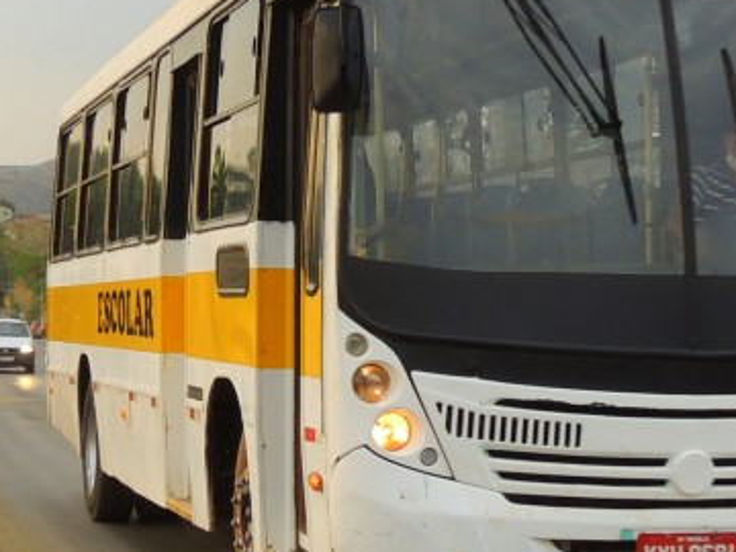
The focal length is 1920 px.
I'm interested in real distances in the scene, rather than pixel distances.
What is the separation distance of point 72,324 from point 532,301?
29.2ft

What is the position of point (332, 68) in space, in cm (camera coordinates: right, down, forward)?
(-13, -75, 699)

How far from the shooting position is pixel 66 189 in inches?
637

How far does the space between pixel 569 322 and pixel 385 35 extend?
1296mm

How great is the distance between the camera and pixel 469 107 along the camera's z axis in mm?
7237

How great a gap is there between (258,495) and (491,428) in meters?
1.71

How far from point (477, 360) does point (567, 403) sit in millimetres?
358

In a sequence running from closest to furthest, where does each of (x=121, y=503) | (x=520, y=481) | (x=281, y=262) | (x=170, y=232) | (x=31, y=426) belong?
(x=520, y=481)
(x=281, y=262)
(x=170, y=232)
(x=121, y=503)
(x=31, y=426)

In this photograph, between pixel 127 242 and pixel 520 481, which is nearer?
pixel 520 481

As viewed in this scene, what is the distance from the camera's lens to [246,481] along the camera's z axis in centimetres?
869

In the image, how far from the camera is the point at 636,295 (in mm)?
7047

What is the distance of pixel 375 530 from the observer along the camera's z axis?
694 cm

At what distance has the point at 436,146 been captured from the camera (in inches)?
281

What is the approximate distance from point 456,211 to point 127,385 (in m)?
5.48

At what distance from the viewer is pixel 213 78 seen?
989 cm

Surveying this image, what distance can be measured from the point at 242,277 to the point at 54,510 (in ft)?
23.9

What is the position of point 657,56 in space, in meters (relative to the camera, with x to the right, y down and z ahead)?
(1.10, -0.84, 7.28)

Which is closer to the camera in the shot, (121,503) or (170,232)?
(170,232)

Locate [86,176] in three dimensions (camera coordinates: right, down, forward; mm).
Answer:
(-2130, -753, 14694)

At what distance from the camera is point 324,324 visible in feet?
23.9

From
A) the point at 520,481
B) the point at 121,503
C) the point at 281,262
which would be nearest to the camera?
the point at 520,481

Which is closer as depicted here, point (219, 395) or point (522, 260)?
point (522, 260)

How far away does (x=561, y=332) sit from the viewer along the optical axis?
6977 millimetres
